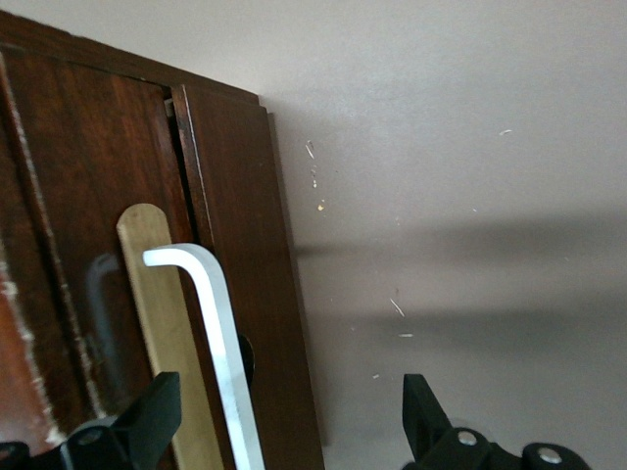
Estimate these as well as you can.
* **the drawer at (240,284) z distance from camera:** 23.4 centimetres
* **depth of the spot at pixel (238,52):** 30.1 centimetres
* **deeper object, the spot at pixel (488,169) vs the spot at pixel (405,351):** The spot at pixel (405,351)
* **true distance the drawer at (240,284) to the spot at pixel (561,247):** 21.9 centimetres
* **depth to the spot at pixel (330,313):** 32.6 centimetres
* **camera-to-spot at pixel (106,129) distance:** 15.7 centimetres
